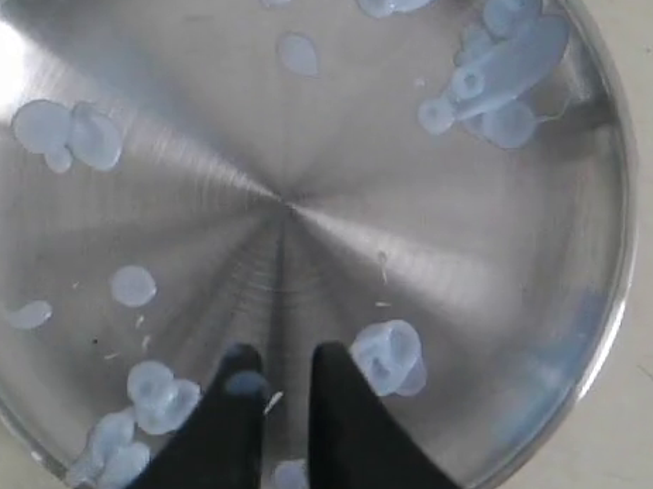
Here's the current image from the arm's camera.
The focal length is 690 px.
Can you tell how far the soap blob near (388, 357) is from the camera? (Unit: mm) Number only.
214
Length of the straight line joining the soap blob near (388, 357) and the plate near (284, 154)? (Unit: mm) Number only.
69
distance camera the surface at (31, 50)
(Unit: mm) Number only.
195
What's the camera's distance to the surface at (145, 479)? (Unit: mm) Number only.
77
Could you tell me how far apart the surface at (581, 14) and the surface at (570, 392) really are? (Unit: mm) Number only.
112
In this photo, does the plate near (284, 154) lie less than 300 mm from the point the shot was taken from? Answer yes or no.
Yes.
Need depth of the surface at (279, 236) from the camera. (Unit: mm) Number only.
210
